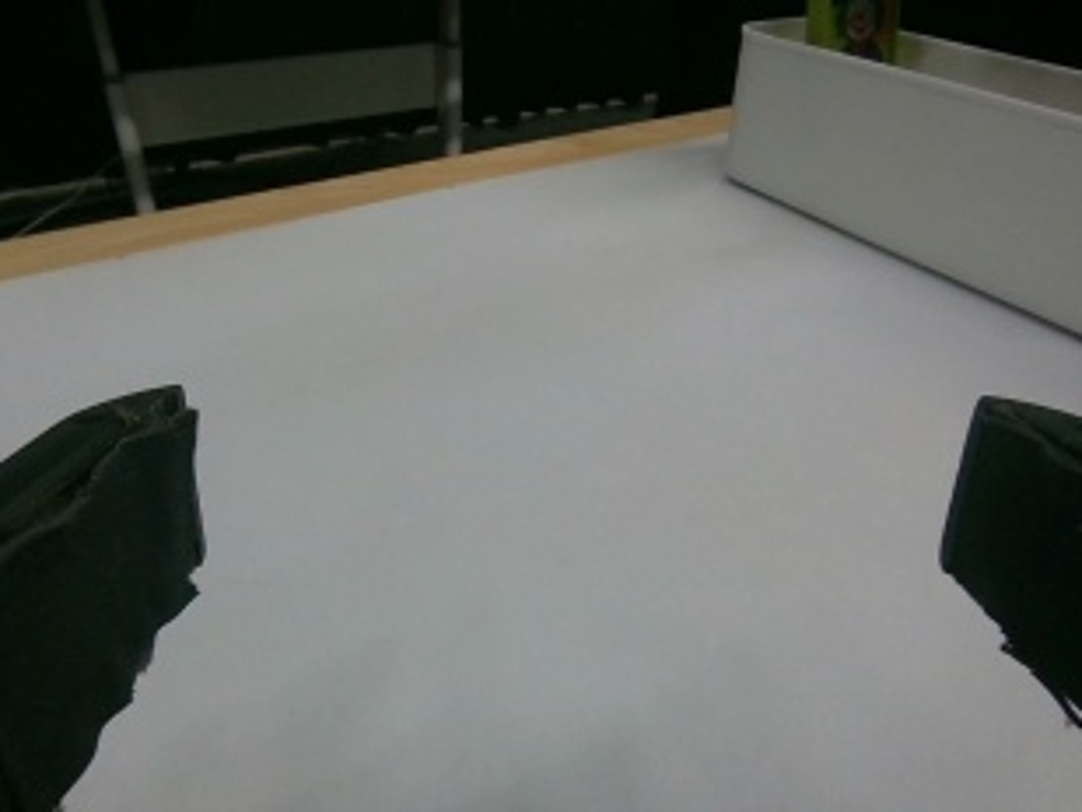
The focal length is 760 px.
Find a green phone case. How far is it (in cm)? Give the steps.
Pixel: (856, 12)
Opposite edges: (807, 17), (898, 17)
Size in the image = 898 - 807 = 91 px
Actual size ≈ 5.0 cm
Depth = focal length * actual size / size in the image = 760 * 5.0 / 91 = 41.8 cm
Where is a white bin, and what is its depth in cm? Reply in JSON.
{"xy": [985, 218], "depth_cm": 37.3}
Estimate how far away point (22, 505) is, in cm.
6.4
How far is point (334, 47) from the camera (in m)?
1.816
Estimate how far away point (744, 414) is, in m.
0.307
